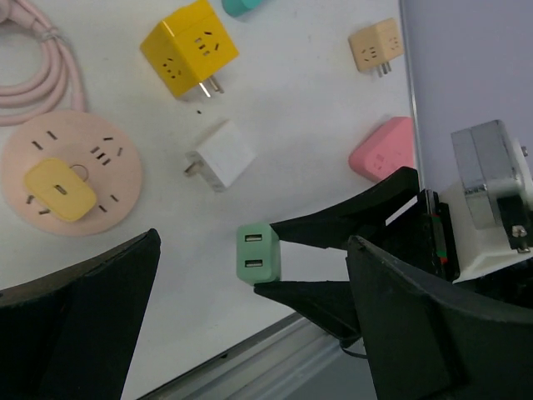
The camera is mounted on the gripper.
If a robot asked for the item further right, in the camera's view, chose wrongly, which did it take, the pink round socket hub or the plug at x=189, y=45?
the pink round socket hub

Trimming one side off the image so that the pink round socket hub stays in, which side goes, the right or left?
right

Should a hand pushing the plug toward the gripper rest on its right side, camera's view?
no

